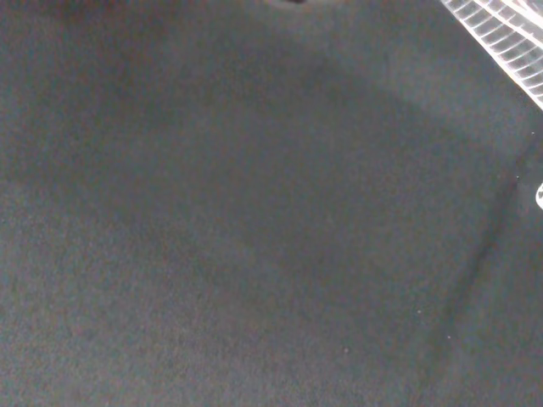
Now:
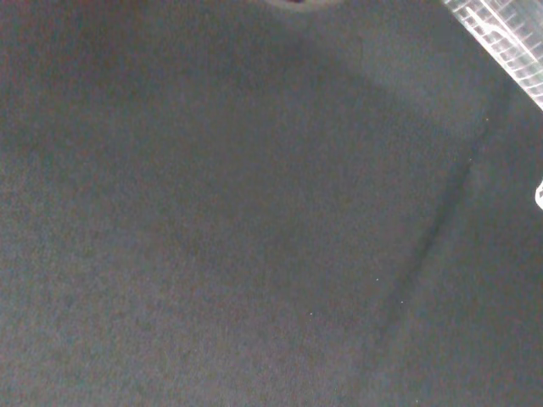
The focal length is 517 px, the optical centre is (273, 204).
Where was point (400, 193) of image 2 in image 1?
[439, 216]
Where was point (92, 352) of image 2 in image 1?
[114, 390]
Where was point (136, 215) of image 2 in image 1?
[157, 244]
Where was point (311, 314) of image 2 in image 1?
[347, 350]
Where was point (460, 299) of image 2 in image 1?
[517, 333]
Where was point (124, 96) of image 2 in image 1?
[145, 124]
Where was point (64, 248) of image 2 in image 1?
[85, 280]
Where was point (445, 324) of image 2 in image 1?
[501, 362]
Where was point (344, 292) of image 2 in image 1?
[383, 326]
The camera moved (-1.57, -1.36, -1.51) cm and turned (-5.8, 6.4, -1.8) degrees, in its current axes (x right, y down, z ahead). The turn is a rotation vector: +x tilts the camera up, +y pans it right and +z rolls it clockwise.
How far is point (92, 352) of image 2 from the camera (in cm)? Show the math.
Same point in image 1: (114, 390)
Lens distortion: small
Without the rotation = (114, 390) rotated by (5.8, -6.4, 1.8) degrees = (49, 333)
Shift in x = 49 - 92 = -43 px
Pixels from centre = 49 - 273 = -224 px
Depth = (focal length × move right - pixels from centre × move ahead) / shift = (517 × (-1.57) - (-224) × (-1.51)) / (-43) = (-811.69 - 338.24) / (-43) = -1149.93 / (-43) = 26.7 cm
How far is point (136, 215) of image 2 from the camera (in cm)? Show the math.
Same point in image 1: (157, 244)
Lens distortion: small
Without the rotation = (157, 244) rotated by (5.8, -6.4, 1.8) degrees = (94, 187)
Shift in x = 94 - 136 = -42 px
Pixels from centre = 94 - 273 = -179 px
Depth = (focal length × move right - pixels from centre × move ahead) / shift = (517 × (-1.57) - (-179) × (-1.51)) / (-42) = (-811.69 - 270.29) / (-42) = -1081.98 / (-42) = 25.8 cm
